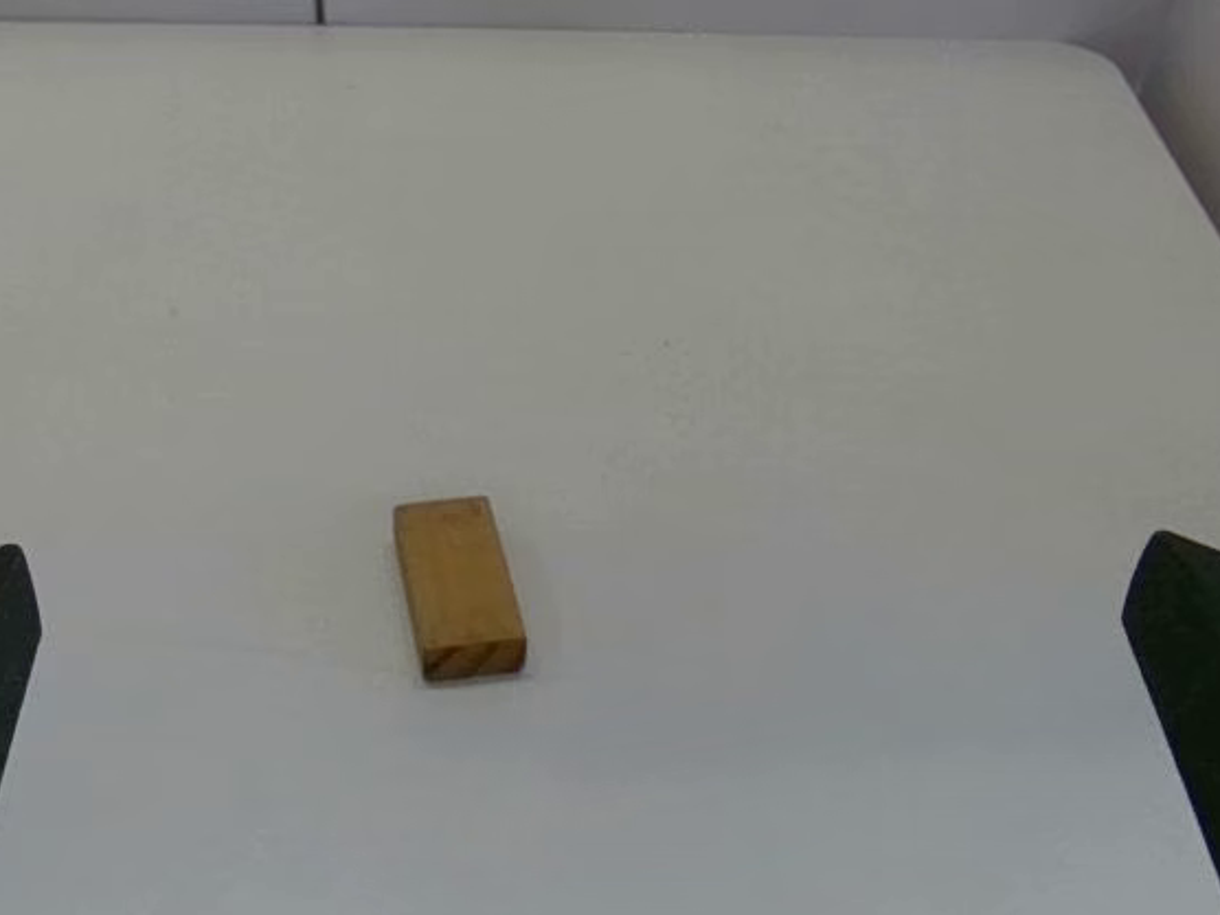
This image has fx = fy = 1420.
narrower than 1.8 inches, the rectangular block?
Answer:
Yep
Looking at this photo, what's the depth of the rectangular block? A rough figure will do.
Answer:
~16 inches
